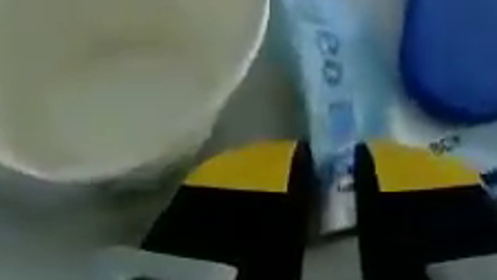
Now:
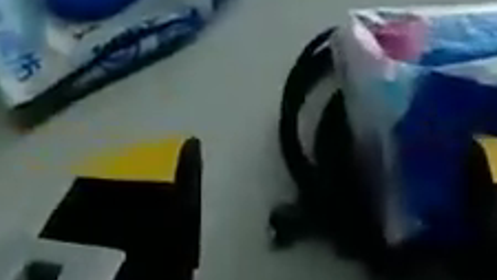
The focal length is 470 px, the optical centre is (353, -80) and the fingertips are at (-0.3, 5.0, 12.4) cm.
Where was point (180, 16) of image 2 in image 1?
out of view
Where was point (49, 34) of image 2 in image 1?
[396, 128]
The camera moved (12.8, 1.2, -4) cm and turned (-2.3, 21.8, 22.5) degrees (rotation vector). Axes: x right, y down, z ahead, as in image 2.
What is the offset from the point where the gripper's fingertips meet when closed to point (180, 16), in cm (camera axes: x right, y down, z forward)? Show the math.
Same point in image 1: out of view, so can't triangulate
Depth by eye ≈ 21.2 cm
Right of the camera ≈ -8.3 cm
Down from the camera ≈ 4.6 cm
Offset = (right, down, depth) − fingertips = (-8.3, 4.6, 21.2) − (-0.3, 5.0, 12.4) = (-8.0, -0.4, 8.8) cm
Would the fingertips close on that exact spot? no
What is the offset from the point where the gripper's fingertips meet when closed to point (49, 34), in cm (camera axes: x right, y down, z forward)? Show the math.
Same point in image 1: (396, 128)
Lens distortion: too large to triangulate
Depth by eye ≈ 18.1 cm
Right of the camera ≈ -14.1 cm
Down from the camera ≈ 5.3 cm
Offset = (right, down, depth) − fingertips = (-14.1, 5.3, 18.1) − (-0.3, 5.0, 12.4) = (-13.8, 0.3, 5.7) cm
Would the fingertips close on that exact spot? no
